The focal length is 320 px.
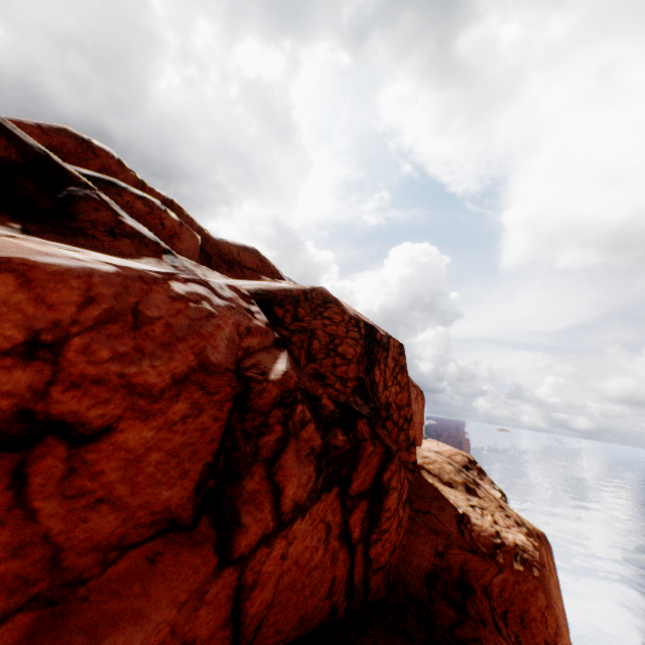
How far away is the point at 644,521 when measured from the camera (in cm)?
7488

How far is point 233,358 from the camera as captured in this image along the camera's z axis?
21.0ft

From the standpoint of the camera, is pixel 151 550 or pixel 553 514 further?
pixel 553 514

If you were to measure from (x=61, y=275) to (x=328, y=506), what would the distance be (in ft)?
20.0

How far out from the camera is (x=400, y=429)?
11.6 metres

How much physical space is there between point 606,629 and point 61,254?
54785 millimetres

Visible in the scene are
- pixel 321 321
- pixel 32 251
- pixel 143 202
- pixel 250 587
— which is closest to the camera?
pixel 32 251

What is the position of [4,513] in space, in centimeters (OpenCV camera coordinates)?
(-367, 220, 372)

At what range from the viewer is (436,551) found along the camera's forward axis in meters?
10.4

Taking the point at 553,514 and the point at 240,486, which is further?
the point at 553,514

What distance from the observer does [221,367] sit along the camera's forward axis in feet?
20.0

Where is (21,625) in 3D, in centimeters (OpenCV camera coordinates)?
(-330, 333, 354)

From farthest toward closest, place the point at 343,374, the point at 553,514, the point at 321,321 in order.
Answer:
1. the point at 553,514
2. the point at 321,321
3. the point at 343,374

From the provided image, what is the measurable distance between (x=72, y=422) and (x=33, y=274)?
1.87m

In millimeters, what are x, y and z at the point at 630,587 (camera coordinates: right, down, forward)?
(41081, 35299, 43031)

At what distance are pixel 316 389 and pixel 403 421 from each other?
5.62 meters

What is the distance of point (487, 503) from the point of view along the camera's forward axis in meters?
15.4

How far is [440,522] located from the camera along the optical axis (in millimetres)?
11344

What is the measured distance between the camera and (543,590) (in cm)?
1074

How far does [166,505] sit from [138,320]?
2772 mm

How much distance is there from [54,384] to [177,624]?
3.51 metres

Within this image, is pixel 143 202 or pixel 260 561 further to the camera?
pixel 143 202

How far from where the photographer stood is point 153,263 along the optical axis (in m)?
11.2
